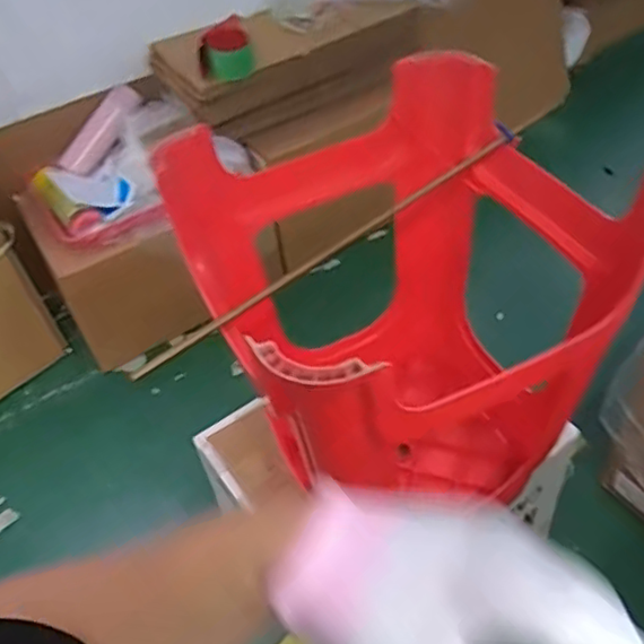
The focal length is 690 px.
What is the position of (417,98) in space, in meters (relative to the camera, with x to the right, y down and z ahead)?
(0.104, -0.244, 0.753)

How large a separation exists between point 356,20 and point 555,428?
114.4 centimetres

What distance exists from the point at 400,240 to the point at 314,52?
788 mm

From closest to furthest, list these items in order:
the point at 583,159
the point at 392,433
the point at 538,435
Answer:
1. the point at 392,433
2. the point at 538,435
3. the point at 583,159

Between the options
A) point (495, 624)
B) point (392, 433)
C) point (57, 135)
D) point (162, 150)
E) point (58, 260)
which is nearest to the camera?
point (495, 624)

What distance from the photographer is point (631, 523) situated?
1.165 m

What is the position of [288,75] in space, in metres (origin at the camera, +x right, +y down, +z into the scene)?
(-0.070, -0.515, 1.438)

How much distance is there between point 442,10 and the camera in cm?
155.6

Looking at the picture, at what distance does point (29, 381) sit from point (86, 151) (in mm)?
512

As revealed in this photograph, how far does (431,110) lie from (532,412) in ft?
1.131

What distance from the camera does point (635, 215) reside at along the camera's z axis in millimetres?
581

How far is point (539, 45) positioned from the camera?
2.117 m

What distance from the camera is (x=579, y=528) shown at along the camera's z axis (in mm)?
1215

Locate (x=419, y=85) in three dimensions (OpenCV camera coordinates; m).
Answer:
(0.105, -0.255, 0.742)

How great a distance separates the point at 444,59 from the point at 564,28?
162.1 cm

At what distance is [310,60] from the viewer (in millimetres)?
1481

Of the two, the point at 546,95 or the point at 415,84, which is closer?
the point at 415,84

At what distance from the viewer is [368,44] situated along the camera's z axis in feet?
4.985

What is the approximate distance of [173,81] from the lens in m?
1.451

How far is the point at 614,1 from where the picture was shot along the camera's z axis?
2147mm

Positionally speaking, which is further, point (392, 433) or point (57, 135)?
point (57, 135)

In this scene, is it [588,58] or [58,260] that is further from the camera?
[588,58]

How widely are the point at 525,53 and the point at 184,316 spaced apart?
138.6 cm
